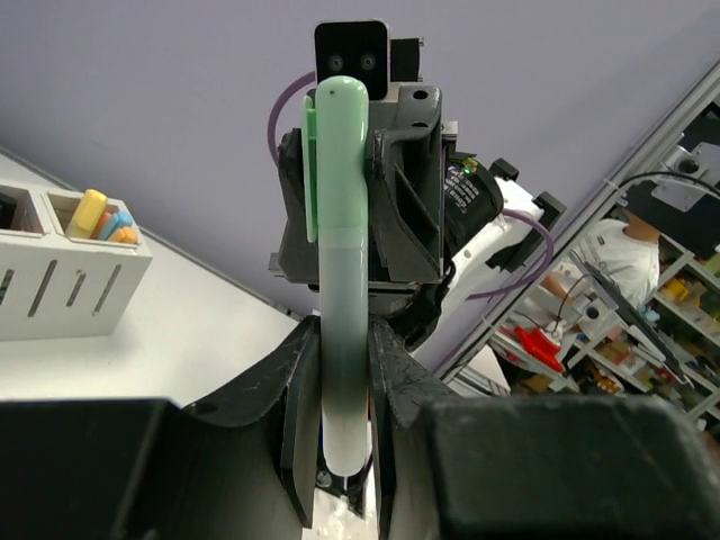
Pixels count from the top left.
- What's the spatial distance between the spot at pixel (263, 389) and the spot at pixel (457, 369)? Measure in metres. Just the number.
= 0.854
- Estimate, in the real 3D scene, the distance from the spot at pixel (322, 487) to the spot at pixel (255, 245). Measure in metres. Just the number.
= 0.450
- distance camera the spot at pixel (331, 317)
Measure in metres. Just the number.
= 0.127
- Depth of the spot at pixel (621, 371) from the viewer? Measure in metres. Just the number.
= 4.099
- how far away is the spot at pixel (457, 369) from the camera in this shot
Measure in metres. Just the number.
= 0.895
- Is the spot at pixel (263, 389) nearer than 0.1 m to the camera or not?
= Yes
